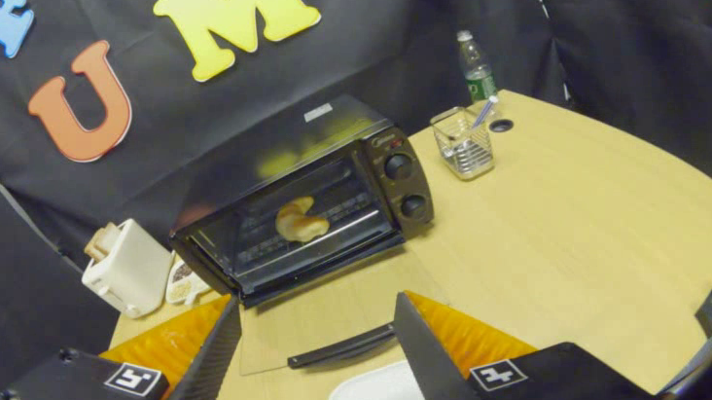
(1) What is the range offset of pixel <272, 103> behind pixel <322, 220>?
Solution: Around 227 millimeters.
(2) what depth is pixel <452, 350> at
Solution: Around 95 millimeters.
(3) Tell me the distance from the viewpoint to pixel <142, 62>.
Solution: Around 562 millimeters.
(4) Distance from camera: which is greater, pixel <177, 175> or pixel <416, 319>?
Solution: Pixel <177, 175>.
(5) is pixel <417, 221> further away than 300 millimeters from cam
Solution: Yes.
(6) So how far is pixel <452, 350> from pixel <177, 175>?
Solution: Around 807 millimeters.
